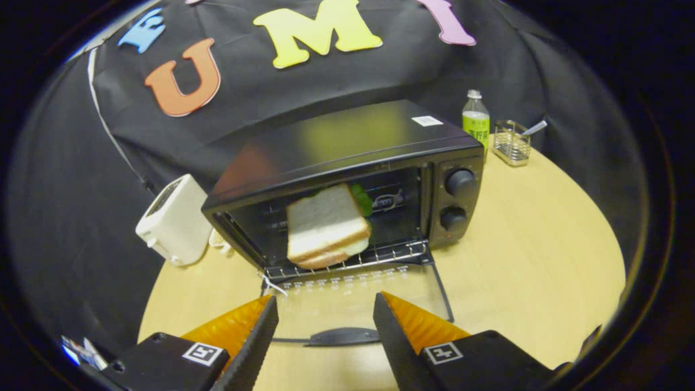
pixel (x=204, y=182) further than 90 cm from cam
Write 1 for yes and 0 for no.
0

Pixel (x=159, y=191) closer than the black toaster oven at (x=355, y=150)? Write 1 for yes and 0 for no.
0

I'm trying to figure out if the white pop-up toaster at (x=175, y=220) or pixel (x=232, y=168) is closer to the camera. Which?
Pixel (x=232, y=168), by the look of it.

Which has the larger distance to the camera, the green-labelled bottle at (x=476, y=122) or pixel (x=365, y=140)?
Looks like the green-labelled bottle at (x=476, y=122).

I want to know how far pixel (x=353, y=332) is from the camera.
Approximately 22.2 cm.

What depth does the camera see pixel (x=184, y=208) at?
Its depth is about 39.5 cm.

